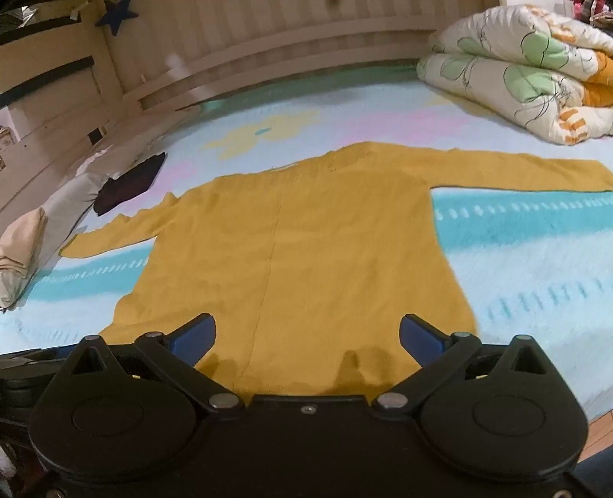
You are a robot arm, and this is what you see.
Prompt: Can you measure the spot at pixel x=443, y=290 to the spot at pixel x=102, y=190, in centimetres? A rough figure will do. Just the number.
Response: 85

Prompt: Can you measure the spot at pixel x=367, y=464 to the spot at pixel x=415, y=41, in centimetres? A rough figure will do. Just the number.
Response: 131

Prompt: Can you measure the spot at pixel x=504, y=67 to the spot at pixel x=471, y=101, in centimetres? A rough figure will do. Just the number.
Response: 17

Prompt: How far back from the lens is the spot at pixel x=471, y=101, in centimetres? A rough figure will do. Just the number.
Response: 55

